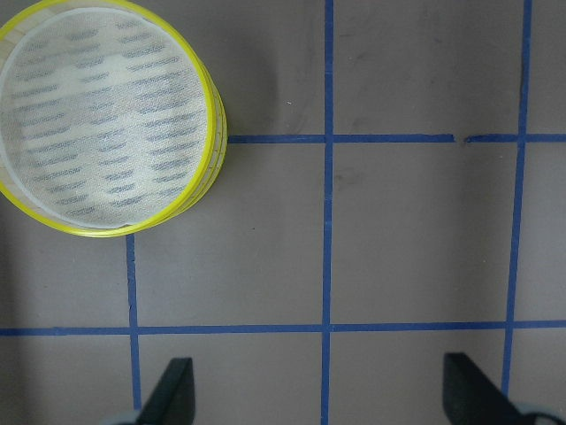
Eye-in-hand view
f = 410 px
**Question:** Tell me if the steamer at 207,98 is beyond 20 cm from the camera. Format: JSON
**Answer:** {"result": true}

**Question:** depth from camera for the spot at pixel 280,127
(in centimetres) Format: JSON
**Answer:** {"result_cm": 48.9}

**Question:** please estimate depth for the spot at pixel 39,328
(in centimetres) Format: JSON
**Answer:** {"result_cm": 51.3}

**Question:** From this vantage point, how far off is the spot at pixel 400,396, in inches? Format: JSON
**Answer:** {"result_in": 21.1}

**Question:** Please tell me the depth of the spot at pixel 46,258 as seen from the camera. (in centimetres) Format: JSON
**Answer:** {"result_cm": 50.3}

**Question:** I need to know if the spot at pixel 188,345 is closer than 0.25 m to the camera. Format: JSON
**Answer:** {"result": false}

